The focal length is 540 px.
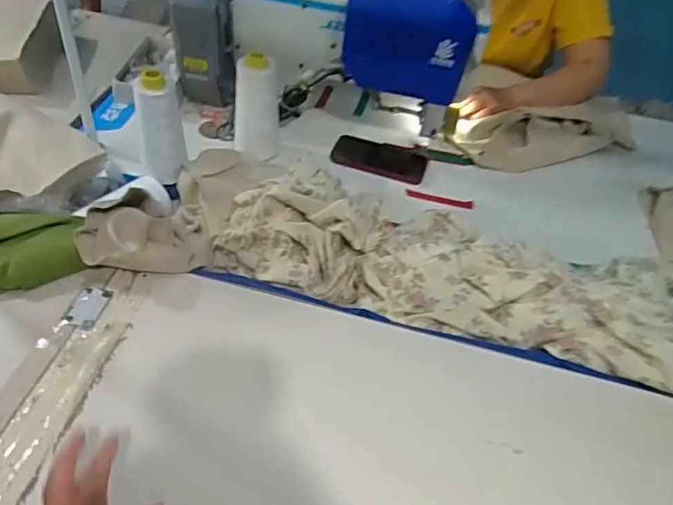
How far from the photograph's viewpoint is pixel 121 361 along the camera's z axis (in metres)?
0.579

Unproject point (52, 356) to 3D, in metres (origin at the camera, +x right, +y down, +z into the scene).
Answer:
(-0.311, 0.113, 0.572)

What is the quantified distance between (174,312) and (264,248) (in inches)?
5.71

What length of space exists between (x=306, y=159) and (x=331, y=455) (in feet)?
1.408

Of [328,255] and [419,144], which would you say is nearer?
[328,255]

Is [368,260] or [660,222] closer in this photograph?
[368,260]

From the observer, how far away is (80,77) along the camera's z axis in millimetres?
823

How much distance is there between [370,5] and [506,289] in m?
0.444

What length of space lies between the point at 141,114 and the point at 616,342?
0.714m

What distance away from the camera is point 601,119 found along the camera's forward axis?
1099 mm

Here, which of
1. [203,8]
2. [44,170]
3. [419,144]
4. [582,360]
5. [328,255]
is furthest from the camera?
[419,144]

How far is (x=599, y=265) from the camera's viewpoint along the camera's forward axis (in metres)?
0.832

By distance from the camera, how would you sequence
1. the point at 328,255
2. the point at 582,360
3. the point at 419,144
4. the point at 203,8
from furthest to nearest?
the point at 419,144, the point at 203,8, the point at 328,255, the point at 582,360

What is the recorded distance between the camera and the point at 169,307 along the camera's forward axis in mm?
638

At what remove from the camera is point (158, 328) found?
0.616 meters

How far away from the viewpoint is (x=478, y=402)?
1.921 ft

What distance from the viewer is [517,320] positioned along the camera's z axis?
681 millimetres

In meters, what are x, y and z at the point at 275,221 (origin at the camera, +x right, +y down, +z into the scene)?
(-0.082, -0.041, 0.711)

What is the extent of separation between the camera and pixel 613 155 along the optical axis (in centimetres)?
108.6

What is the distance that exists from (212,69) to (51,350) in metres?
0.595

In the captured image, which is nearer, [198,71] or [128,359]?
[128,359]

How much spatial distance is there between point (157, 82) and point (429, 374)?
1.776 ft

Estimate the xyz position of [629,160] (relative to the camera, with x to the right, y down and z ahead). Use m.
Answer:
(0.571, -0.178, 1.078)
